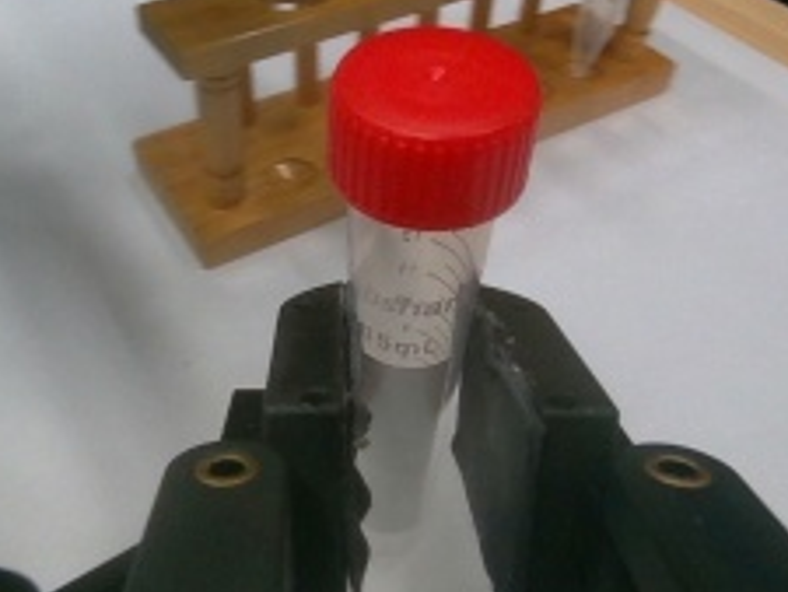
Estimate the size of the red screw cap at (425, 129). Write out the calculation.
Real size ≈ 1.6 cm
Opposite edges: (330, 129), (534, 129)
Apparent size = 534 − 330 = 204 px
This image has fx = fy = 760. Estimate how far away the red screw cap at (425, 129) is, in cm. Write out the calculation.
Depth = focal length × real size ÷ apparent size = 760 × 1.6 ÷ 204 = 6.0 cm
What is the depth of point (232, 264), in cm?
27.9
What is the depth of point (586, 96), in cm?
33.2
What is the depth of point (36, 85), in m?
0.353
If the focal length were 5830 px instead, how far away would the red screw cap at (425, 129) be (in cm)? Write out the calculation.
Depth = focal length × real size ÷ apparent size = 5830 × 1.6 ÷ 204 = 45.7 cm
